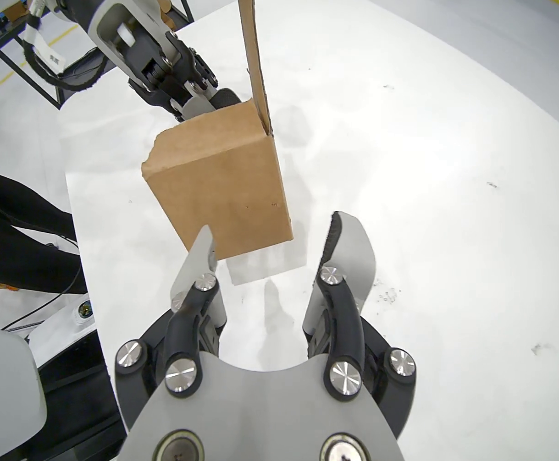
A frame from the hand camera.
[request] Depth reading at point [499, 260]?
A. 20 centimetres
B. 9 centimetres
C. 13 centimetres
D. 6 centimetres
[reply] A. 20 centimetres
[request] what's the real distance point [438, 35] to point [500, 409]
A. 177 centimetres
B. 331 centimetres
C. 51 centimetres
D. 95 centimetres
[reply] A. 177 centimetres
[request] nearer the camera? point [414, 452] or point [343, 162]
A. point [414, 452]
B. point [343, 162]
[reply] A. point [414, 452]
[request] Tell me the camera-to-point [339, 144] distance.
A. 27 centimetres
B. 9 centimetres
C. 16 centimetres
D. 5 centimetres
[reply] A. 27 centimetres
